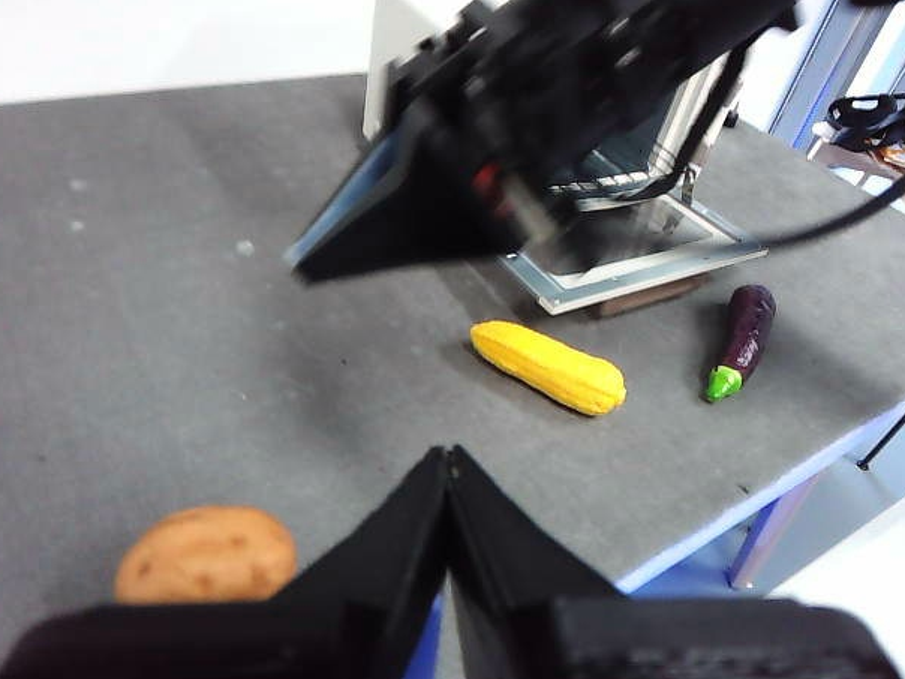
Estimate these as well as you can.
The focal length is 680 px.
To be in line with the yellow ridged cob, the fingertips should slide 101 millimetres right.
The along-axis distance from the fingertips to the yellow ridged cob works out to 380 millimetres.
